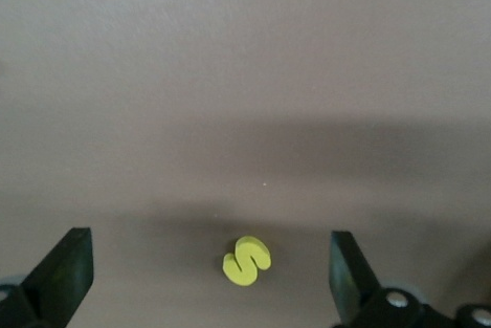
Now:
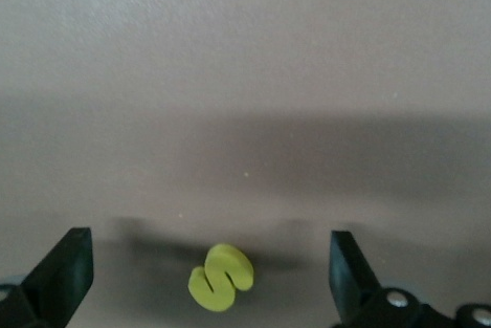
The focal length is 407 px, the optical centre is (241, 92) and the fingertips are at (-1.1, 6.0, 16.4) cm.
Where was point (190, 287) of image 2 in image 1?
[224, 268]
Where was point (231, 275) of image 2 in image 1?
[255, 259]
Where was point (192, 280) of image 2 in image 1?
[225, 263]
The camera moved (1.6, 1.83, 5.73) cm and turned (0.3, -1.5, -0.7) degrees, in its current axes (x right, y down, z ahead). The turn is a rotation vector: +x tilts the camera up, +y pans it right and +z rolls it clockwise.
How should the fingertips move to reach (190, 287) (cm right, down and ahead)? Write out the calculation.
In image 1: (224, 268)
Lens distortion: small
With the camera's turn undone = (224, 268) rotated by (-0.3, 1.5, 0.7) degrees = (232, 270)
Disparity in x = 232 - 190 = 42 px
Pixels from centre = 232 - 241 = -9 px
Depth = (focal length · move right - pixels from centre · move ahead) / disparity = (407 · 1.6 - (-9) · 5.73) / 42 = (651.2 - (-51.57)) / 42 = 702.77 / 42 = 16.7 cm
Right of the camera = (x - centre x) · depth / focal length = (190 - 241) · 16.7 / 407 = -2.1 cm
Down from the camera = (y - centre y) · depth / focal length = (287 - 92) · 16.7 / 407 = 8.0 cm
From the fingertips = (right, down, depth) - fingertips = (-2.1, 8.0, 16.7) - (-1.1, 6.0, 16.4) = (-1.0, 2.0, 0.3) cm
Between the fingers? no
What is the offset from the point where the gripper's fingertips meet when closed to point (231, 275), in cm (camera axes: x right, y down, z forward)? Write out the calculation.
In image 1: (255, 259)
Lens distortion: small
With the camera's turn undone = (255, 259) rotated by (-0.3, 1.5, 0.7) degrees = (264, 262)
Disparity in x = 264 - 231 = 33 px
Pixels from centre = 264 - 241 = 23 px
Depth = (focal length · move right - pixels from centre · move ahead) / disparity = (407 · 1.6 - 23 · 5.73) / 33 = (651.2 - 131.79) / 33 = 519.41 / 33 = 15.7 cm
Right of the camera = (x - centre x) · depth / focal length = (231 - 241) · 15.7 / 407 = -0.4 cm
Down from the camera = (y - centre y) · depth / focal length = (275 - 92) · 15.7 / 407 = 7.1 cm
From the fingertips = (right, down, depth) - fingertips = (-0.4, 7.1, 15.7) - (-1.1, 6.0, 16.4) = (0.7, 1.1, -0.7) cm
Between the fingers? maybe
